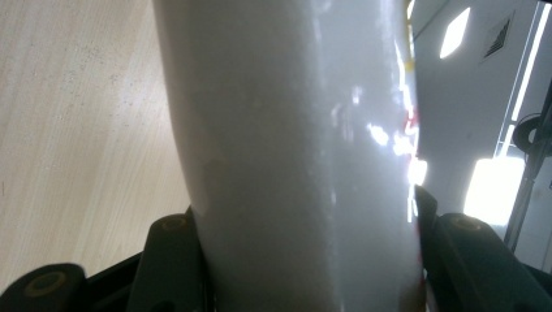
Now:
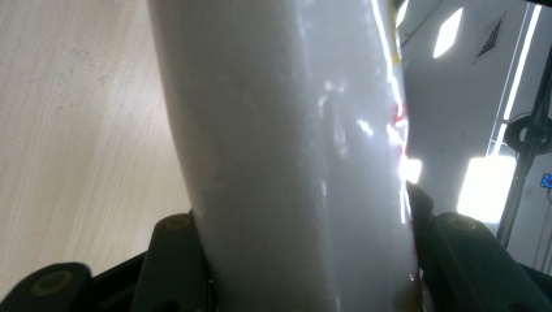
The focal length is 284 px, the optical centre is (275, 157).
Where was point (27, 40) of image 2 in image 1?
[41, 38]
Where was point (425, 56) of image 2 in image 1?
[431, 57]
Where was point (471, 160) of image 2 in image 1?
[478, 161]
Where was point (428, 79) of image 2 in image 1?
[435, 80]
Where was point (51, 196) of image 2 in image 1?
[61, 194]
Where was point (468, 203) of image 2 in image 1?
[473, 205]
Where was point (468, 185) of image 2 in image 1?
[474, 186]
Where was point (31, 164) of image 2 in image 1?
[43, 161]
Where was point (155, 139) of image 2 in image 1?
[163, 138]
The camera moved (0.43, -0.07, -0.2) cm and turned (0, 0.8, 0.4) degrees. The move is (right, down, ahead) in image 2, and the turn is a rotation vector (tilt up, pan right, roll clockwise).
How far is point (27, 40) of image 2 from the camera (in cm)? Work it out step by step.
In image 1: (41, 38)
Lens distortion: small
Without the rotation = (41, 38) rotated by (0, -0.8, -0.4) degrees = (33, 38)
Shift in x = 33 - 27 = 6 px, too small to triangulate
Depth: about 14.7 cm
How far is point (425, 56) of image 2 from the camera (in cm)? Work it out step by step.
In image 1: (431, 57)
Lens distortion: small
Without the rotation = (431, 57) rotated by (0, -0.8, -0.4) degrees = (425, 57)
Shift in y = 57 - 56 = 1 px, too small to triangulate
Depth: about 241.5 cm
